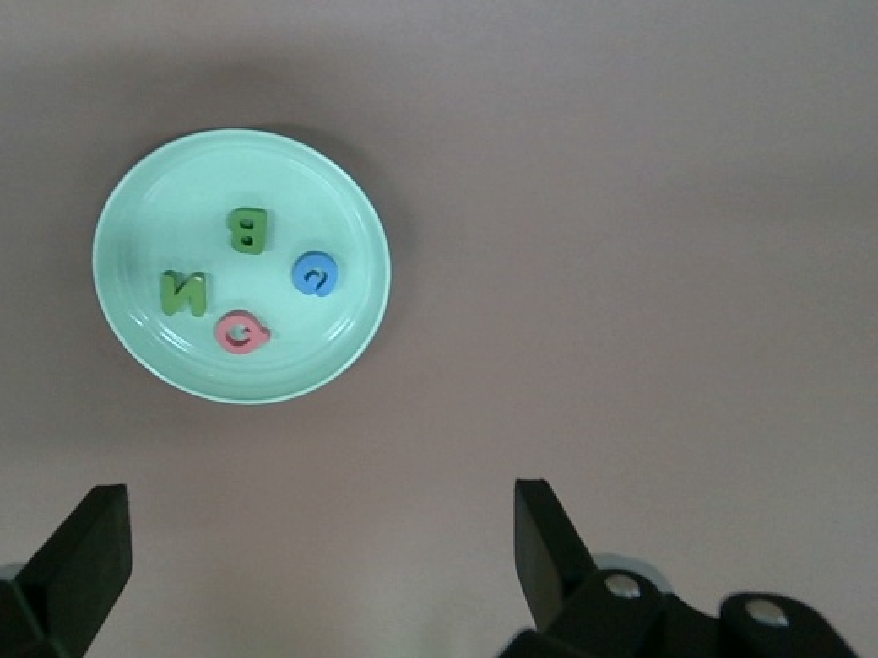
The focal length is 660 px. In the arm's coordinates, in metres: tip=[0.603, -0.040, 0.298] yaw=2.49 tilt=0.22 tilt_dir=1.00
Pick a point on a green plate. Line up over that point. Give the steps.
Green plate: at (168, 220)
Spot straight below the gripper: (336, 200)
Error right in the image ~ -0.116 m
Error up in the image ~ -0.012 m
Image right, in the arm's axes = (cos(yaw), sin(yaw)) = (cos(2.49), sin(2.49)) = (-0.795, 0.606)
Image up, in the arm's axes = (-sin(yaw), cos(yaw)) = (-0.606, -0.795)
Move = error right * image right + error up * image up = -0.116 * (-0.795, 0.606) + (-0.012) * (-0.606, -0.795) = (0.099, -0.061) m
New position = tip + move = (0.603, -0.040) + (0.099, -0.061) = (0.702, -0.101) m
Length of the move = sqrt(0.099**2 + (-0.061)**2) = 0.116 m
Lined up before the move (within 0.02 m)? 0.116 >= 0.02, so no
